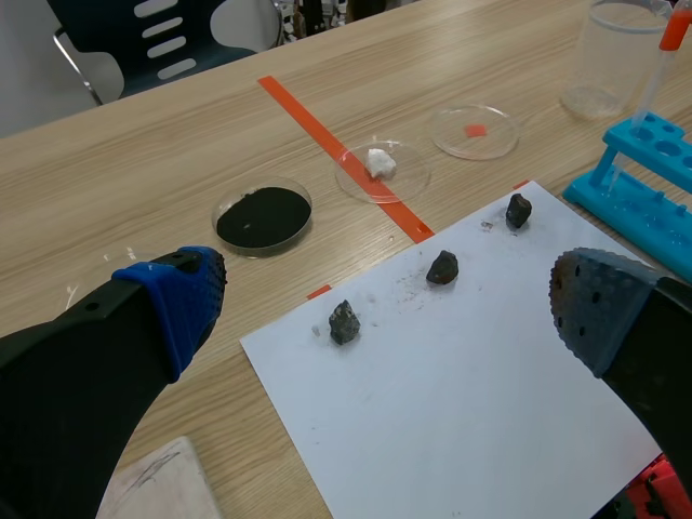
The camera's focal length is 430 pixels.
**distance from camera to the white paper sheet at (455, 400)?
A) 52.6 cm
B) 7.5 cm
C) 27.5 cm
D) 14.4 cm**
C

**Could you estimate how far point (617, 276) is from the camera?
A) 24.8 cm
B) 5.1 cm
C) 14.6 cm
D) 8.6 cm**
D

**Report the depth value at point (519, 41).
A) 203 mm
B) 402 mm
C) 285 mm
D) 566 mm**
D

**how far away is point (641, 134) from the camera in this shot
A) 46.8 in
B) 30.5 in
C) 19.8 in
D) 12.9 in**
D

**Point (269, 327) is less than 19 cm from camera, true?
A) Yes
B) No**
B

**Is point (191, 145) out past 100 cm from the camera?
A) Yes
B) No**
B

